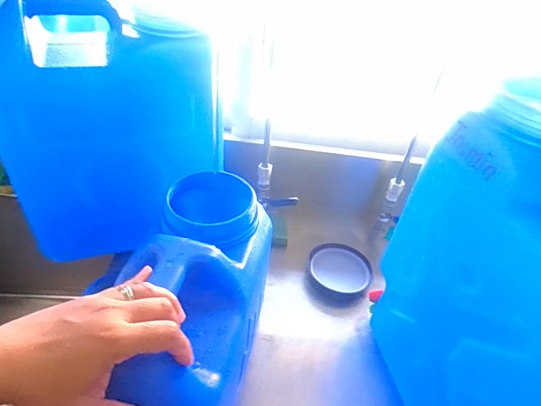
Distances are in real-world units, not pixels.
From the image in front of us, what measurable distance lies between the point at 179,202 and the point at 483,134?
0.388m

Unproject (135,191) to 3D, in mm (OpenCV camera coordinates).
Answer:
(-221, -19, 611)

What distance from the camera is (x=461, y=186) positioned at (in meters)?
0.387

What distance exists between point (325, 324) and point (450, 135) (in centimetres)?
38.4

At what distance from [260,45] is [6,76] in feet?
1.456

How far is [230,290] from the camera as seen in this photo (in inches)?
16.03

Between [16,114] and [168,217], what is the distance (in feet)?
0.823

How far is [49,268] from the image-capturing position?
1.196m

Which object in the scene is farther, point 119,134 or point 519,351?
point 119,134

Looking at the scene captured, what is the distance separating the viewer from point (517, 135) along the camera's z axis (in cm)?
35.4

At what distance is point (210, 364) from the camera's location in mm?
369

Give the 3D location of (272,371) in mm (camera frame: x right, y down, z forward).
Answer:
(4, 254, 564)

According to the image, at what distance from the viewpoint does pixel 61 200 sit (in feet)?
1.906

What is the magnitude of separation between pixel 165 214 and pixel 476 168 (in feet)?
1.140

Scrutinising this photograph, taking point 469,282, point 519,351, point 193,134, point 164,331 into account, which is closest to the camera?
point 164,331

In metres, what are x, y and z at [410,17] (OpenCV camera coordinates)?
(0.281, -0.373, 0.750)

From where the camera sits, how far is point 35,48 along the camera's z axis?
1.560 ft

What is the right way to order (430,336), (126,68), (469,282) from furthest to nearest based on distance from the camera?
(126,68) → (430,336) → (469,282)

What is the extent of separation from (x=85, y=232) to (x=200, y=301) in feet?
1.081

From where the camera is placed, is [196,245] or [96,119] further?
[96,119]

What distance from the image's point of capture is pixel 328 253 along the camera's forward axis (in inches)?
29.12

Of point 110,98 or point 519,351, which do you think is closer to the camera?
point 519,351

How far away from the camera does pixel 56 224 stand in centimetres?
59.3
